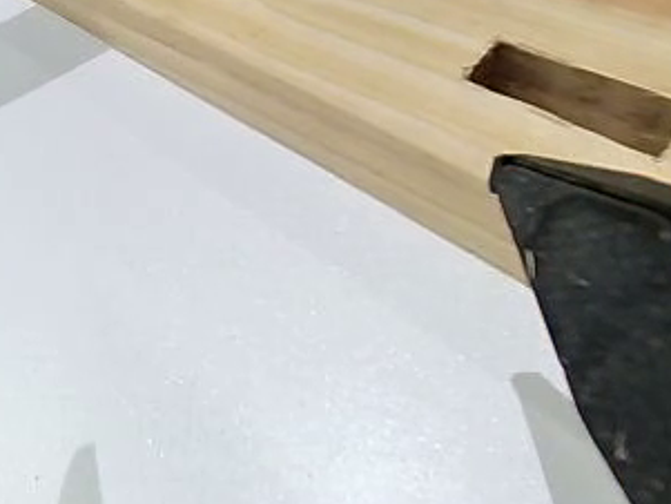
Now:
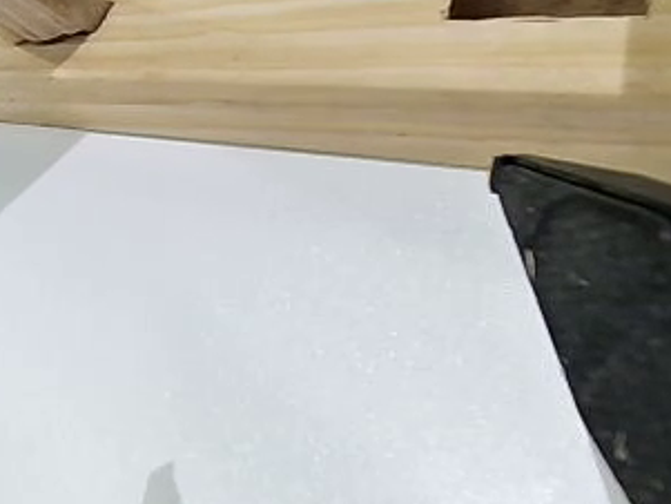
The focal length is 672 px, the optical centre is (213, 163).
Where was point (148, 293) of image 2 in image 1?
[84, 150]
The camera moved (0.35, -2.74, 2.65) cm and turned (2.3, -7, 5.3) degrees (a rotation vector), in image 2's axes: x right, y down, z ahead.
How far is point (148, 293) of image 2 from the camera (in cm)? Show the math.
Same point in image 1: (84, 150)
Lens distortion: small
Corrected for the turn = (84, 150) rotated by (-2.3, 7, -5.3) degrees = (168, 185)
Parallax in y = 185 − 293 = -108 px
Pixels from centre = 185 − 163 = 22 px
Depth = (focal length × move down − pixels from centre × move ahead) ÷ parallax = (672 × (-2.74) − 22 × 2.65) ÷ (-108) = (-1841.28 − 58.3) ÷ (-108) = -1899.58 ÷ (-108) = 17.6 cm
